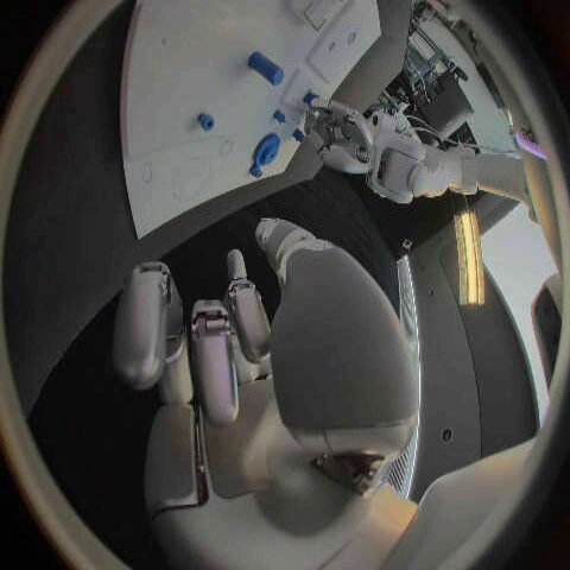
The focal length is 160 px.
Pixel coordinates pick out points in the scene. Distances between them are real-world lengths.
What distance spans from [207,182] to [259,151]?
0.10 metres

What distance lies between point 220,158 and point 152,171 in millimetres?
105

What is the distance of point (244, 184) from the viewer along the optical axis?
1.030ft

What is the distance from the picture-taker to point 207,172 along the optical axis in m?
0.20

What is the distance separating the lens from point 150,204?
0.15 meters

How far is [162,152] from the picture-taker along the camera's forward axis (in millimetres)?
115

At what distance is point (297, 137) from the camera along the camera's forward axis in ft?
0.96

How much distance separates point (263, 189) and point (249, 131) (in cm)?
23.8

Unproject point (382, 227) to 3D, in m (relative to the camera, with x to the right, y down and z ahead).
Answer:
(1.868, -0.830, 2.510)

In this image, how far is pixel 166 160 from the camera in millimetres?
128

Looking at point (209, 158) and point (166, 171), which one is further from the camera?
point (209, 158)

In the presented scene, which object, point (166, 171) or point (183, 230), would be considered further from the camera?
point (183, 230)

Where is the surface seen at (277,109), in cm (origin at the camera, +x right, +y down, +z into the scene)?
(-0.4, -22.4, 20.0)

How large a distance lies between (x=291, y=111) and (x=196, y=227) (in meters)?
0.26

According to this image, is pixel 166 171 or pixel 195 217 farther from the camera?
pixel 195 217

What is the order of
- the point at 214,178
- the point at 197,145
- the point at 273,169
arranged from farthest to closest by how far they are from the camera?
the point at 273,169, the point at 214,178, the point at 197,145

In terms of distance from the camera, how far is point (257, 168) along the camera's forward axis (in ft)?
0.93

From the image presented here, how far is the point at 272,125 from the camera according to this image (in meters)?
0.23

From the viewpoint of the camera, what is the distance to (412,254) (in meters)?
2.39

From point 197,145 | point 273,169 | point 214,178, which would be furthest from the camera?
point 273,169

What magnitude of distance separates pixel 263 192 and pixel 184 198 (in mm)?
294

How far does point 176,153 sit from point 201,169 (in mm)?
55

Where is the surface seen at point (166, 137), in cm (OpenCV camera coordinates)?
(-10.7, -11.2, 10.6)
